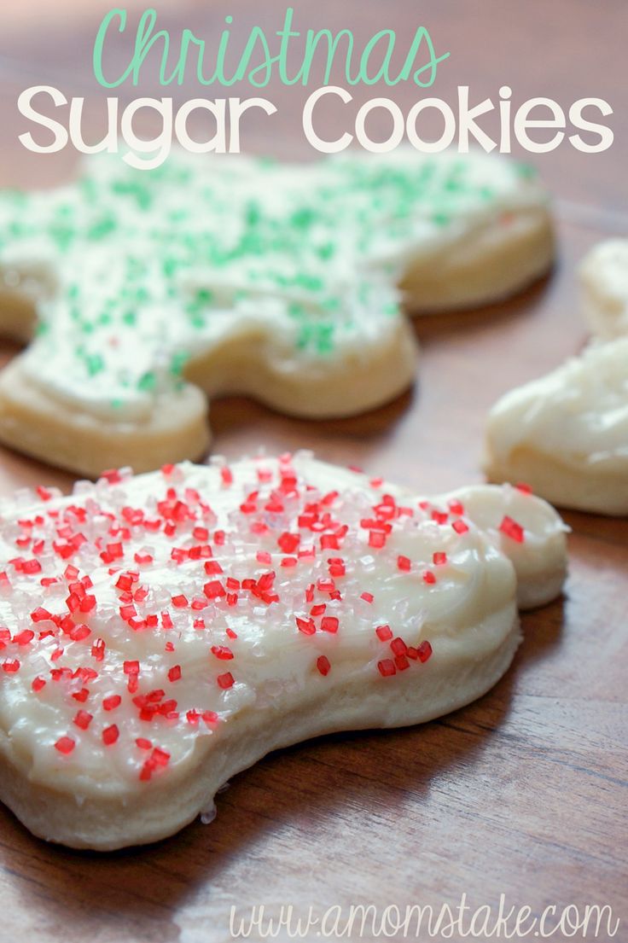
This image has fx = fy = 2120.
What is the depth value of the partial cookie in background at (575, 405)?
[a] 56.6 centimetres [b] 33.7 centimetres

[b] 33.7 centimetres

